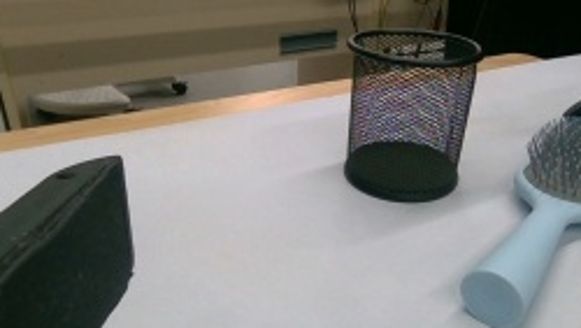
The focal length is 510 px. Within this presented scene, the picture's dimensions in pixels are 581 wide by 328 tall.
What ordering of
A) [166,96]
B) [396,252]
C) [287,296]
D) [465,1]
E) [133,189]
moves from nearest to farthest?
[287,296], [396,252], [133,189], [465,1], [166,96]

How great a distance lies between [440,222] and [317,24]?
4.568 ft

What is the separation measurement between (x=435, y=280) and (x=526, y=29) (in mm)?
1300

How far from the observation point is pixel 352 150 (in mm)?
358

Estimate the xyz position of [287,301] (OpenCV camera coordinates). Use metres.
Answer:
(-0.001, 0.069, 0.257)

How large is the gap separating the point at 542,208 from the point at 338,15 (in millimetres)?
1433

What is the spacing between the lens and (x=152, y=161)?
0.391 metres

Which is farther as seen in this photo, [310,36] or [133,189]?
[310,36]

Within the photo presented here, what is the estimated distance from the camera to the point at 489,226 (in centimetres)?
31.3

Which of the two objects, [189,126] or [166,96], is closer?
[189,126]

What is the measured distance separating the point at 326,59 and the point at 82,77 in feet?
3.035

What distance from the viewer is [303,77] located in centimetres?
222.5

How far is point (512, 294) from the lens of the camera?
227 mm

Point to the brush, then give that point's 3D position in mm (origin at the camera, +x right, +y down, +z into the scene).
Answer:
(542, 212), at (147, 28, 289)

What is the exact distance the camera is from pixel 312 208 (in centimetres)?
33.4

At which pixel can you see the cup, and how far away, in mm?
[412,117], 315 mm

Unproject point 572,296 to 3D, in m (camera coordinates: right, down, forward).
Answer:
(0.146, 0.068, 0.256)

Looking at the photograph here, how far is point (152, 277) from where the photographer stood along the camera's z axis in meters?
0.273

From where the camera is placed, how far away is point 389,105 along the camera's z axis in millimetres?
318
